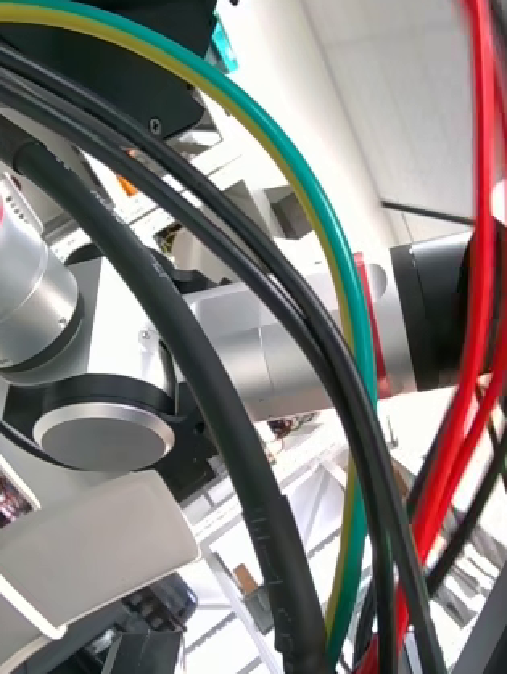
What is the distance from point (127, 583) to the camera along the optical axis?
1.161m

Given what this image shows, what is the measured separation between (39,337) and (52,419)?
0.046 meters

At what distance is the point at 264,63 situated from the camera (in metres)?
2.768

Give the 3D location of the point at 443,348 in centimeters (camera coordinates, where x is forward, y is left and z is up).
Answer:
(34.1, -10.4, -0.6)

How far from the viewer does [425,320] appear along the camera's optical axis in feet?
1.115

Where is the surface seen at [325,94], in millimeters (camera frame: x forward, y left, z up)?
(2964, -339, 1127)

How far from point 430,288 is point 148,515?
1070 millimetres

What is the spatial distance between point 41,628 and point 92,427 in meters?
0.883

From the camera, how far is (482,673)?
18.7 cm

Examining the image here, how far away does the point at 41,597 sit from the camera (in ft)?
3.844

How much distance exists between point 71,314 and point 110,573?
0.969 m

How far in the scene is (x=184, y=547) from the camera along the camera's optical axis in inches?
47.25

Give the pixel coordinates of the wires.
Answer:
[332,385]

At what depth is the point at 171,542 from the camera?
3.987ft

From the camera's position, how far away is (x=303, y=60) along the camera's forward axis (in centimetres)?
285.4
